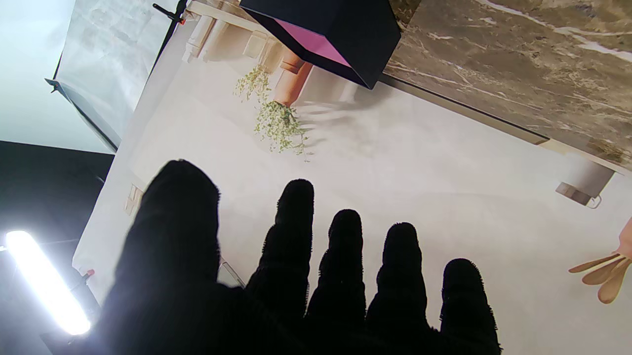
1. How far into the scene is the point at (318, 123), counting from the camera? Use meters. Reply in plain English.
The point at (318, 123) has a depth from the camera of 0.684m.
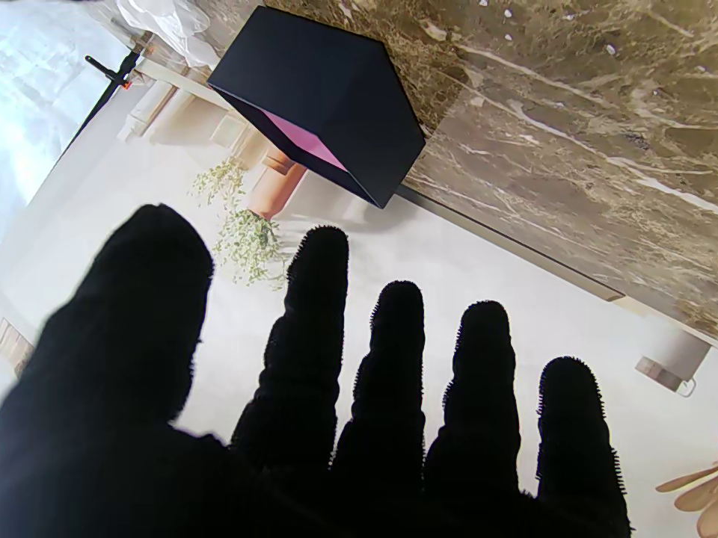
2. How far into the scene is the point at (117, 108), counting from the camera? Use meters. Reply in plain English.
The point at (117, 108) has a depth from the camera of 1.037m.
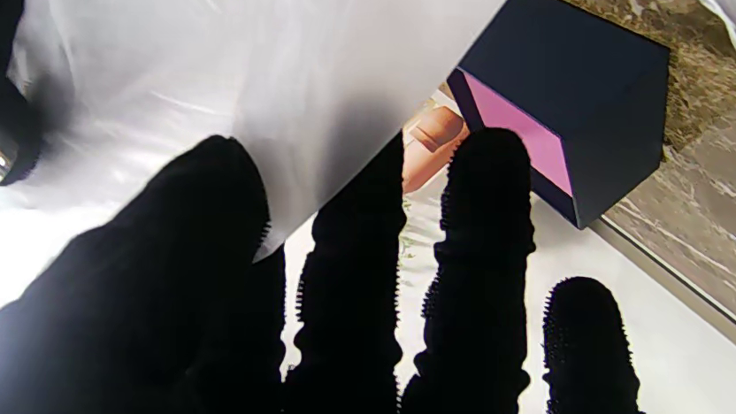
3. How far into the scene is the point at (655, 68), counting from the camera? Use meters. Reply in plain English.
The point at (655, 68) has a depth from the camera of 0.291m.
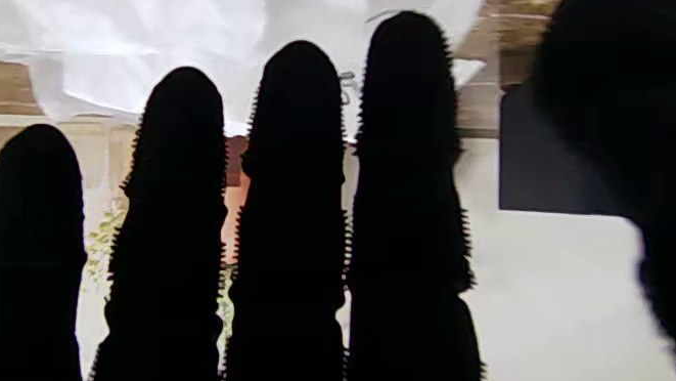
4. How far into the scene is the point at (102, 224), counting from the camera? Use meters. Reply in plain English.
The point at (102, 224) has a depth from the camera of 0.634m.
